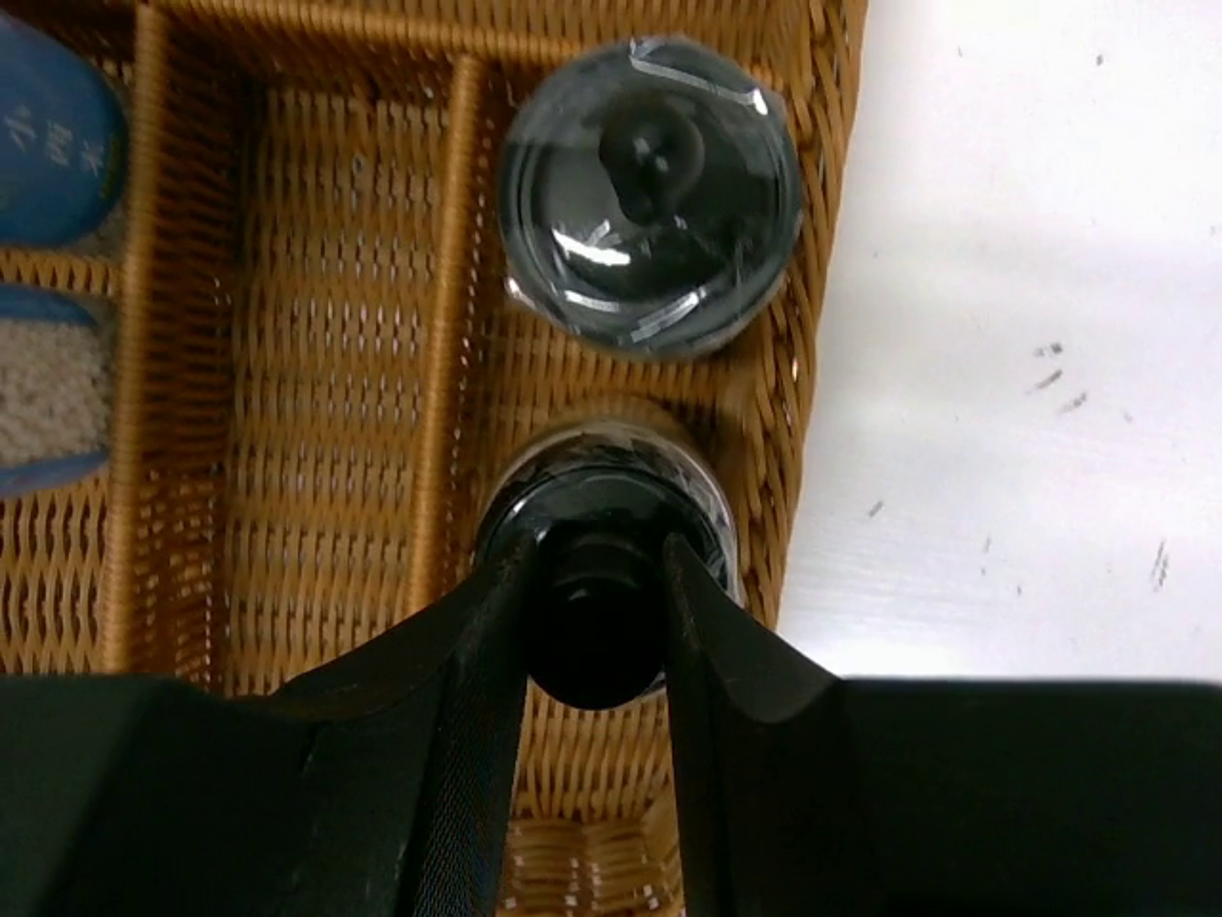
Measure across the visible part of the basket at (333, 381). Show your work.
Physical size ≈ 19.0 cm
Opposite edges: (119, 346), (812, 346)
Size in pixels = 812 - 119 = 693 px
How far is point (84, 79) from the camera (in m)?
0.193
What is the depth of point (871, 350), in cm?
27.2
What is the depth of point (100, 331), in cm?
20.8
